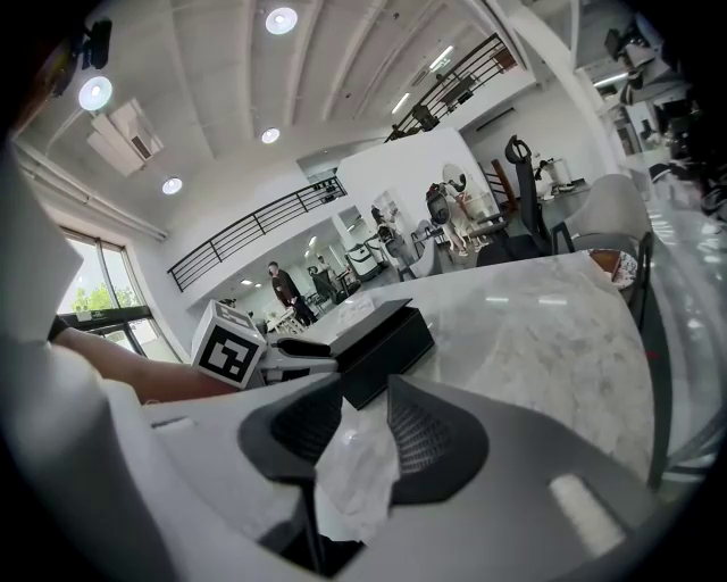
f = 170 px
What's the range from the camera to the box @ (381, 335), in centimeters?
Maybe 32 cm.
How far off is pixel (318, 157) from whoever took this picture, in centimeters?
It's roughly 534 cm from the lens.
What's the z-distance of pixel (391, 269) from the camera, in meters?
Approximately 4.83 m.
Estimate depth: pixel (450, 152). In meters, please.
I'd estimate 2.54 m.
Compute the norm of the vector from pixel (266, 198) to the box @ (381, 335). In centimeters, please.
About 603 cm apart.
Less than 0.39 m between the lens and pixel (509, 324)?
Yes
